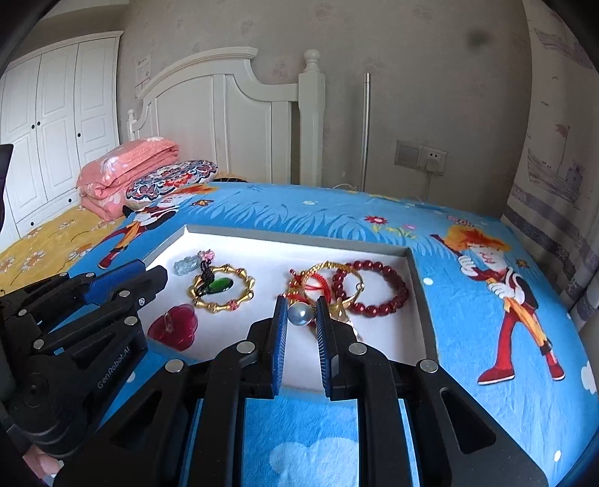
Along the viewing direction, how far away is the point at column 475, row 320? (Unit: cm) 18 centimetres
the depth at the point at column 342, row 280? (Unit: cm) 23 centimetres
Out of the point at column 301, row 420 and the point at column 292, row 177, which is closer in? the point at column 301, row 420
